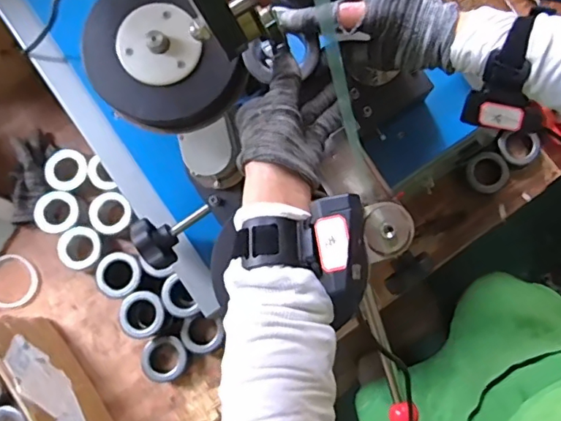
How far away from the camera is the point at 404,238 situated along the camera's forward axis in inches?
20.92

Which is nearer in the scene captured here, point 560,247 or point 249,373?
point 249,373

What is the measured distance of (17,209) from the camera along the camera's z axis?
903 millimetres

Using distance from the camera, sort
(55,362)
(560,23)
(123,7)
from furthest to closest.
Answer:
(55,362) → (123,7) → (560,23)

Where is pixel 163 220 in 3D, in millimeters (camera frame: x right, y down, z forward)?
(-143, 11, 675)

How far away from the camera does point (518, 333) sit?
65.0cm

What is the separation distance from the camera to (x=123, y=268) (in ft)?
2.670

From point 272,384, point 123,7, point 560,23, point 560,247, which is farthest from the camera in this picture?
point 560,247

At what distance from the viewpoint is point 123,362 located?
864mm

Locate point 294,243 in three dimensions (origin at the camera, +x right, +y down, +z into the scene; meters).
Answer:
(0.012, 0.023, 0.374)

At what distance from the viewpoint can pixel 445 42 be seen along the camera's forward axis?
0.406 metres

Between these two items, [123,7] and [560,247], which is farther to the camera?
[560,247]

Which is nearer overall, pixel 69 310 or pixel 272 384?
pixel 272 384

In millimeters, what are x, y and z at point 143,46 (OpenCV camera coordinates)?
(-114, -141, 453)

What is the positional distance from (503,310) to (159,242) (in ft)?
1.633

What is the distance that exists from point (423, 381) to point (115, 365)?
0.496 meters

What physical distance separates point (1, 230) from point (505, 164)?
2.709 ft

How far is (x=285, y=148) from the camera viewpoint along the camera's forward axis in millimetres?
395

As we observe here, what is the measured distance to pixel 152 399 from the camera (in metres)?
0.854

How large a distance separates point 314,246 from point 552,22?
26.0 centimetres

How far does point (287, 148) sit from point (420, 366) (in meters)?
0.662

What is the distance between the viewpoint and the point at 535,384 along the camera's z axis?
454mm

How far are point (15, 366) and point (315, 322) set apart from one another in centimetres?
54.1
